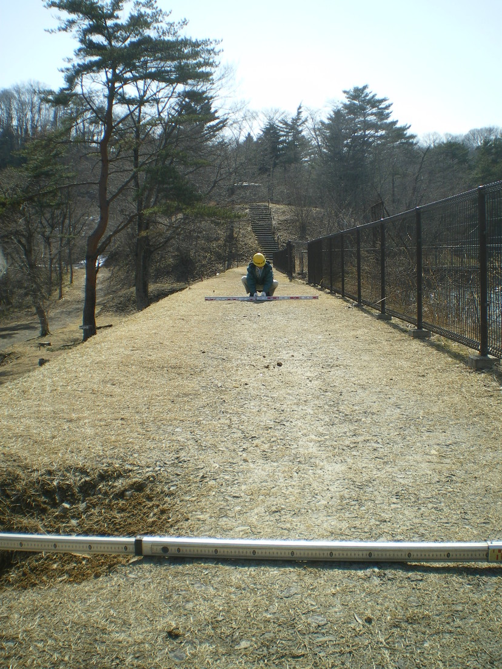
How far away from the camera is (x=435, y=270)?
8430 millimetres

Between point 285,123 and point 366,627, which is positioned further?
point 285,123

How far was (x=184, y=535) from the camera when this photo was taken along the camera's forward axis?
329 cm

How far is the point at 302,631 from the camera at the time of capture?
2.44 meters

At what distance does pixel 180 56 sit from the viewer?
2128 centimetres

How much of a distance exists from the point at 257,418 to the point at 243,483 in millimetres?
1413

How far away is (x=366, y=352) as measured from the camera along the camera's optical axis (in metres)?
8.05

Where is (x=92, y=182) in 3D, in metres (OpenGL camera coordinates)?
(-6.71, 6.46, -24.11)

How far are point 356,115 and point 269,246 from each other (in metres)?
16.0

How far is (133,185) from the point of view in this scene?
32312mm

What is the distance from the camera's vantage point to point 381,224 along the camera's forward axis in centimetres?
1101

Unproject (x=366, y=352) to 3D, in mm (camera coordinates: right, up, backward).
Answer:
(1623, -260, -8000)

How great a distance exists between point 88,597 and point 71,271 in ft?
156

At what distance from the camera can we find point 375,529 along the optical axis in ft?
10.6

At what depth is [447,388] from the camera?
236 inches

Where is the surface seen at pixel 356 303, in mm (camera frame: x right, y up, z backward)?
(2620, 778, -14180)

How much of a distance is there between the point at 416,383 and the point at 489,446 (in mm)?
1934

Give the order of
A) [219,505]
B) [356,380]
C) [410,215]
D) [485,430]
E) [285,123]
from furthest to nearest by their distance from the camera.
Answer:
[285,123] → [410,215] → [356,380] → [485,430] → [219,505]

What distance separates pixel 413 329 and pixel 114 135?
18.4 m

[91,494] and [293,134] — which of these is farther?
[293,134]

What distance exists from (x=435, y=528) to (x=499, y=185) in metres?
4.20

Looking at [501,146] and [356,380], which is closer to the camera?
[356,380]

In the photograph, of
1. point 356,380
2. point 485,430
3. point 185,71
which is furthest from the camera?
point 185,71
